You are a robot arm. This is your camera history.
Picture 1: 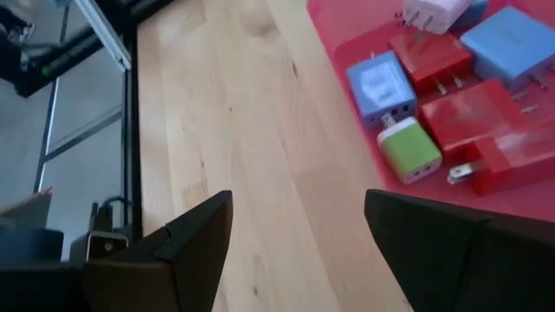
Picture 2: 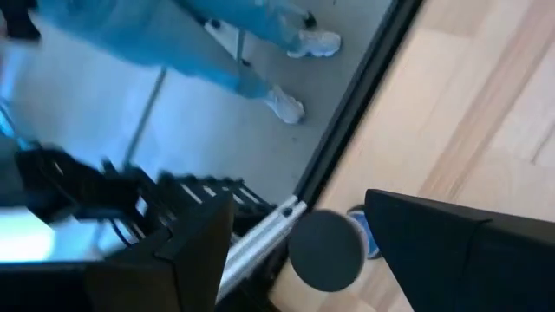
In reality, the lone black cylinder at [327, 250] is 4.5cm wide.
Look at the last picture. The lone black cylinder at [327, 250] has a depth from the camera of 15.8cm.
